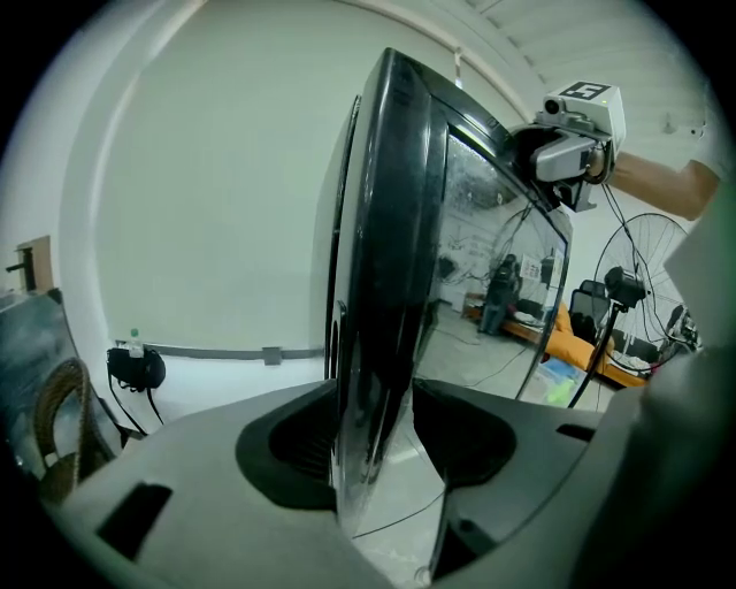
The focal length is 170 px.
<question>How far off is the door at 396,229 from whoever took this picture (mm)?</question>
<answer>Approx. 71mm.</answer>
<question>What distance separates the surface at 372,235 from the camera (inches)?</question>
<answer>Approx. 2.8in.</answer>
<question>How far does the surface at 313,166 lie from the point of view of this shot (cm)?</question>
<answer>Approx. 54.5cm.</answer>
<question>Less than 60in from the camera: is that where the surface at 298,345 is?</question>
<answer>Yes.</answer>
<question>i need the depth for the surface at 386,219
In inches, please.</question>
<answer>Approx. 2.7in.</answer>
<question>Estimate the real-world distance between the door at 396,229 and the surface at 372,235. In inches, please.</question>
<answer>Approx. 0.4in.</answer>
